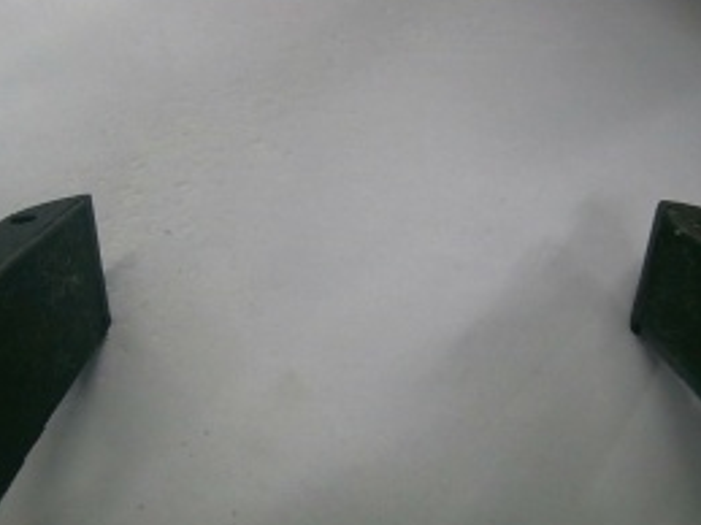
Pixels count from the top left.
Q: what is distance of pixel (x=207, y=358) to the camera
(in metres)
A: ~0.095 metres
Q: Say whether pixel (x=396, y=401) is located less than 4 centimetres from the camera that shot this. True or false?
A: false
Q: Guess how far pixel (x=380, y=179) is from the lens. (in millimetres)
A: ~110 millimetres
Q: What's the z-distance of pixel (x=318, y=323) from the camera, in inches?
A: ~3.9 inches
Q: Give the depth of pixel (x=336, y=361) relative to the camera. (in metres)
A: ~0.096 metres
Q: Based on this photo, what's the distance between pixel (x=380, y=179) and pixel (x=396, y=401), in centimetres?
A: ~4.1 centimetres
